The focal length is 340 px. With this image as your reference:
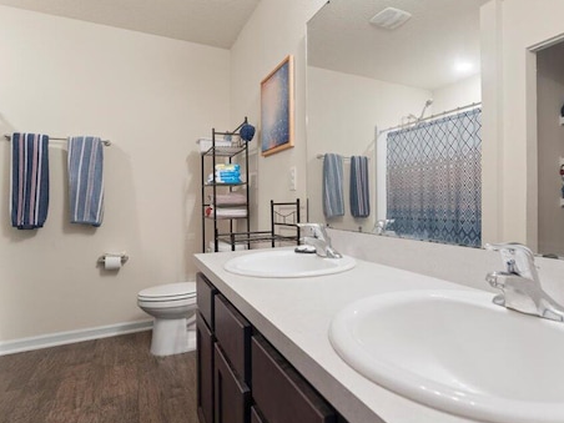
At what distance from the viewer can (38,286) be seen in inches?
101

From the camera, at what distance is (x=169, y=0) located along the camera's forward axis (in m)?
2.25

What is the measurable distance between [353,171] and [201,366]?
989mm

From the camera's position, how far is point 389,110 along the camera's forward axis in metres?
1.12

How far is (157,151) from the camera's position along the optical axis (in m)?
2.81

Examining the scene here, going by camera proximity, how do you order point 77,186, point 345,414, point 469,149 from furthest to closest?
point 77,186 > point 469,149 > point 345,414

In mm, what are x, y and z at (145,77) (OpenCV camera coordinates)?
(-1057, -1055, 2748)

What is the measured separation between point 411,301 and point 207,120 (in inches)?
102

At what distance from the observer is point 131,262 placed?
2.78 metres

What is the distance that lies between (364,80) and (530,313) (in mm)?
960

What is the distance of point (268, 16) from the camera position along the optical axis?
6.91ft

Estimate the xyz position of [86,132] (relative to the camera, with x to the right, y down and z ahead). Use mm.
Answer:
(-1410, -583, 2622)

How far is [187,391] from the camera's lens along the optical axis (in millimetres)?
1901

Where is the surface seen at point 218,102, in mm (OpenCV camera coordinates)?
(-529, -945, 2974)

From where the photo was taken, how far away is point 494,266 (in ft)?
2.55

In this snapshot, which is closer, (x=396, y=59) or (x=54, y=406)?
(x=396, y=59)

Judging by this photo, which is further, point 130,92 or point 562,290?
point 130,92

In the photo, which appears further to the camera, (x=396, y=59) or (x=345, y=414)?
(x=396, y=59)

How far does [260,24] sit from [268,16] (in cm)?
16

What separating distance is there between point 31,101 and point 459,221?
2822 millimetres

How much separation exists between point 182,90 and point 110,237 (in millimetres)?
1288

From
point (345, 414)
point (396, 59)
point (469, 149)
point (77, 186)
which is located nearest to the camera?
point (345, 414)

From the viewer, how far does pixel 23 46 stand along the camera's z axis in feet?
8.05
